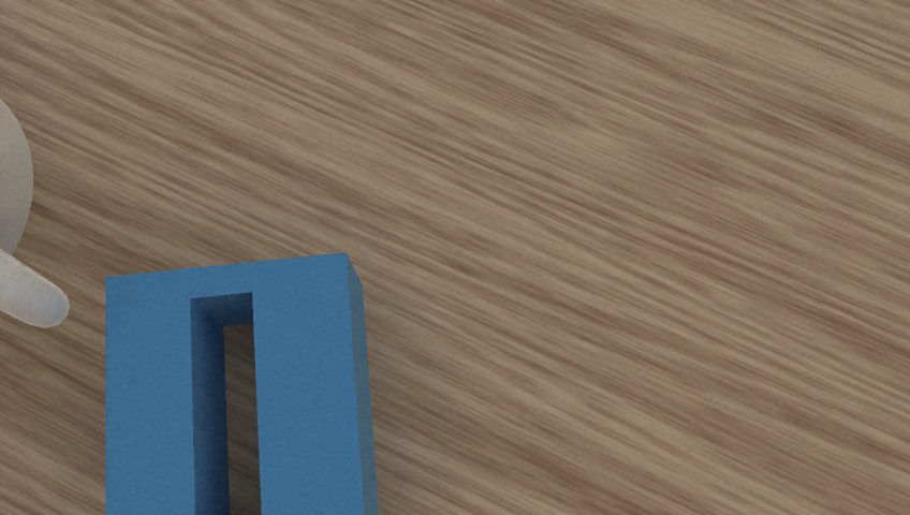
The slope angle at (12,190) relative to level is 90 degrees.
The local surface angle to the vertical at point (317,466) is 90 degrees.
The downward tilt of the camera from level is 74 degrees.
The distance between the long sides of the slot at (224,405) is 1.5 centimeters.
